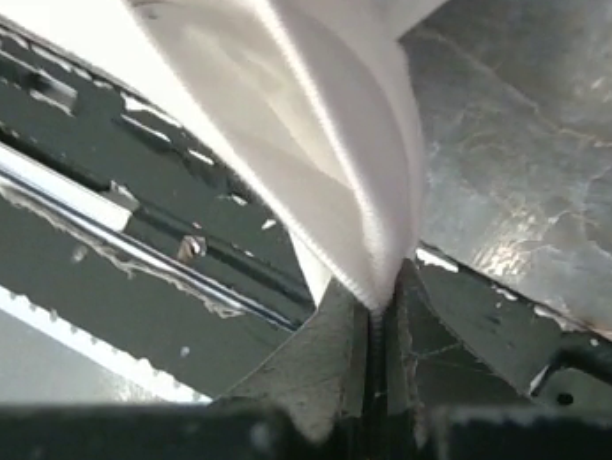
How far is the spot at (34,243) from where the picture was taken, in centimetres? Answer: around 32.4 cm
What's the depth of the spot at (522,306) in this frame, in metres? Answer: around 0.263 m
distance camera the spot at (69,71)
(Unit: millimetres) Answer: around 292 mm
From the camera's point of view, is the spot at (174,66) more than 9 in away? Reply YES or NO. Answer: NO
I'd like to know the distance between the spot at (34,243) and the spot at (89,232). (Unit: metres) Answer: around 0.029 m
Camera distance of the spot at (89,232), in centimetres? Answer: around 31.3 cm
